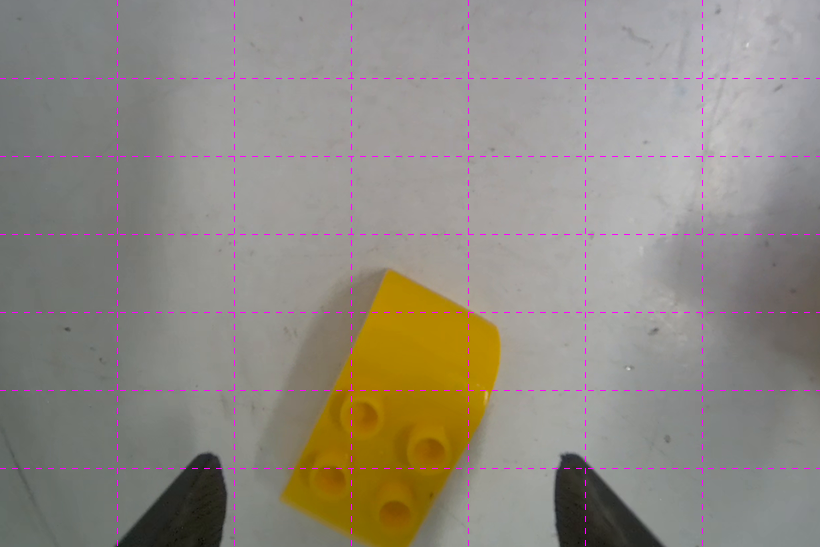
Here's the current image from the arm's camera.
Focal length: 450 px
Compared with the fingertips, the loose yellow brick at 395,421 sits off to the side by three millimetres right.
